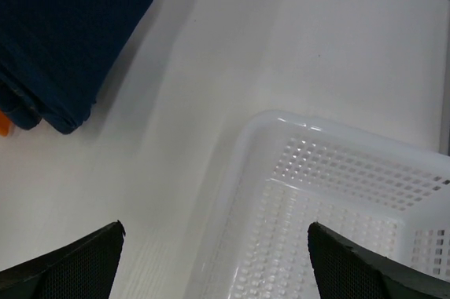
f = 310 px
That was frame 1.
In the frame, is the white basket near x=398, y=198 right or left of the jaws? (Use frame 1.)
Right.

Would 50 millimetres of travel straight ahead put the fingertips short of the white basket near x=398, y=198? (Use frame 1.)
Yes.

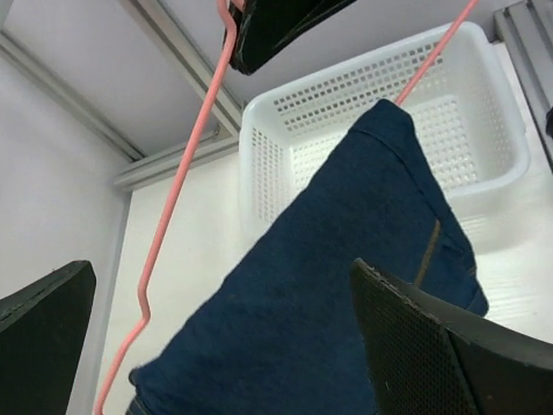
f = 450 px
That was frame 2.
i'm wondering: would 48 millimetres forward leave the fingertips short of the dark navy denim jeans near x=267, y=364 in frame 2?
No.

